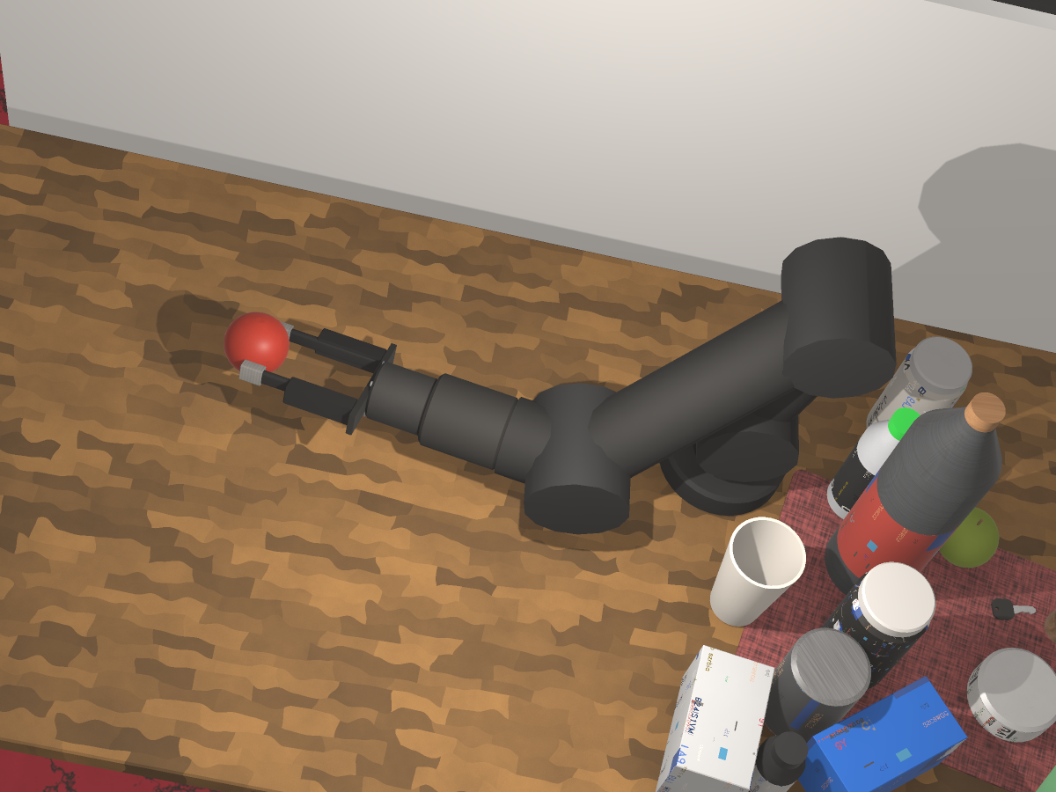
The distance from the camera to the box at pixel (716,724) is 157 cm.
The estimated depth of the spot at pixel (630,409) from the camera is 160 cm.
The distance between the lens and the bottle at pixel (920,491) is 157 cm.
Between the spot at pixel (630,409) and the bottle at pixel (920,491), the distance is 26 cm.
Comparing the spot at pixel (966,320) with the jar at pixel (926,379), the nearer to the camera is the jar at pixel (926,379).
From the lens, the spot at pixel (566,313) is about 186 cm away.
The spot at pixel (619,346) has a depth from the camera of 185 cm.
